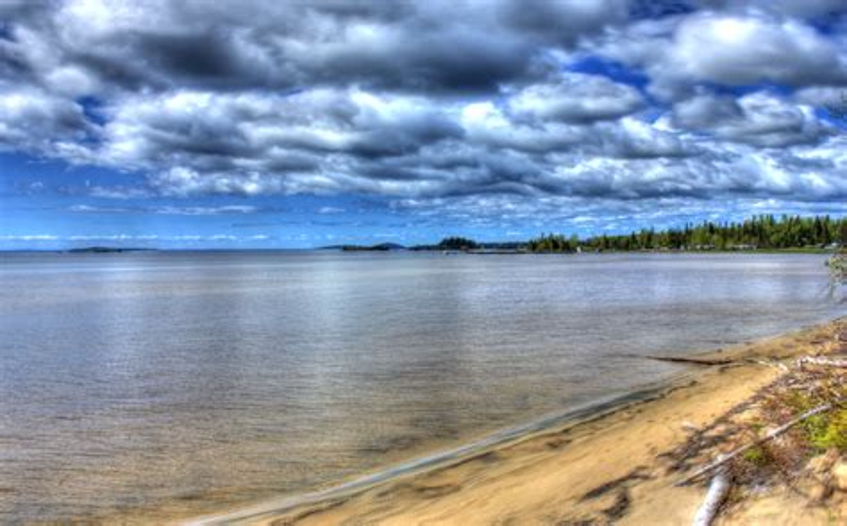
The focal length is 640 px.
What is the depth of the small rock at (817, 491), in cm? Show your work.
Edge pixels: (795, 483), (831, 496)
Physical size ≈ 39.2 cm
Apparent size = √((831 - 795)² + (496 - 483)²) = 38 px
Depth = focal length × physical size / apparent size = 640 × 39.2 / 38 = 660.2 cm
